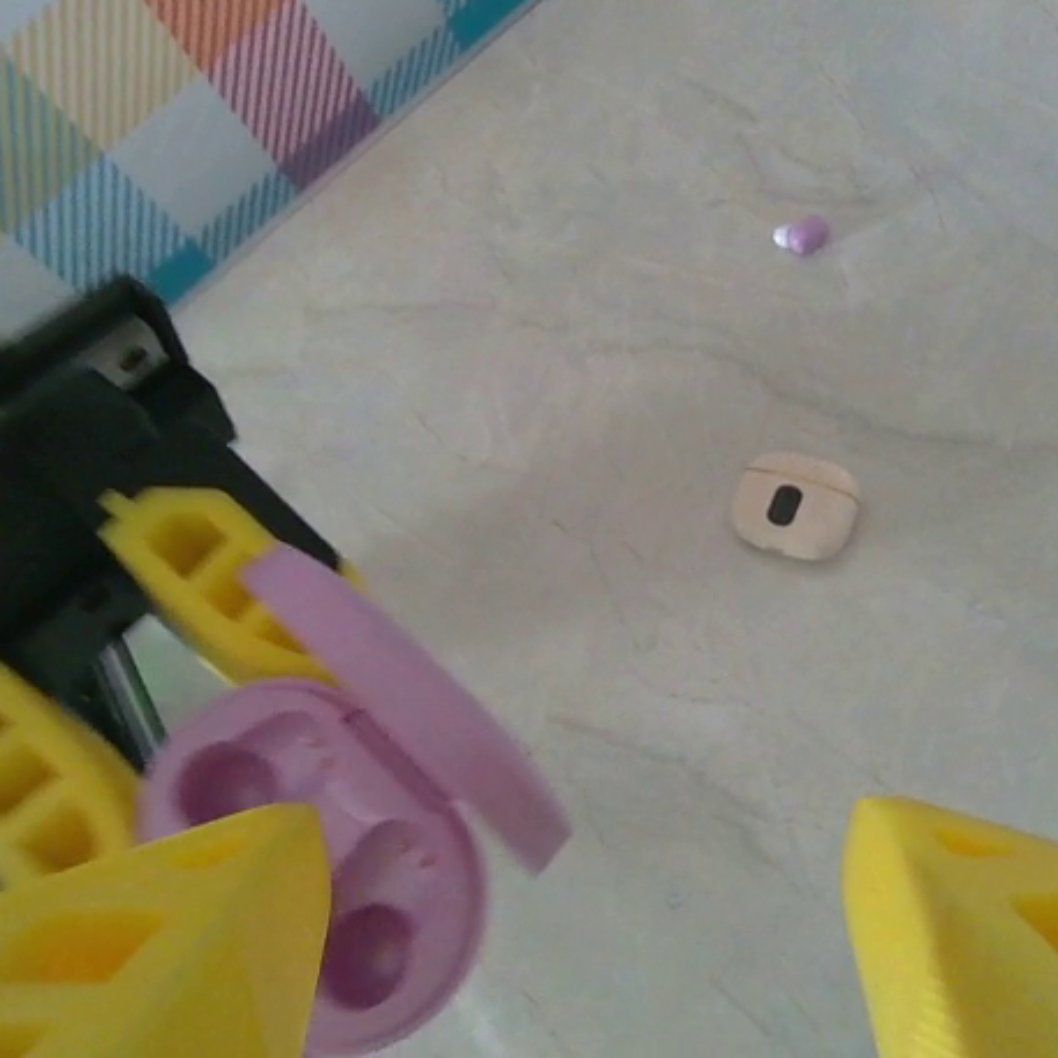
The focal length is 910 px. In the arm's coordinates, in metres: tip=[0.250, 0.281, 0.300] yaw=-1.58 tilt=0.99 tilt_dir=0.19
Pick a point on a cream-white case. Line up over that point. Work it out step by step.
Cream-white case: pixel (795, 505)
Going straight down, the gripper lands at: (812, 962)
Offset right in the image: about 0.018 m
Offset up in the image: about 0.174 m
Image right, in the arm's axes = (cos(yaw), sin(yaw)) = (cos(-1.58), sin(-1.58)) = (-0.009, -1.000)
Image up, in the arm's axes = (-sin(yaw), cos(yaw)) = (1.000, -0.009)
Move = offset right * image right + offset up * image up = 0.018 * (-0.009, -1.000) + 0.174 * (1.000, -0.009) = (0.174, -0.020) m
New position = tip + move = (0.250, 0.281) + (0.174, -0.020) = (0.424, 0.261) m
Length of the move = sqrt(0.174^2 + (-0.020)^2) = 0.175 m
Lined up before moving (within 0.02 m)? 0.175 >= 0.02, so no
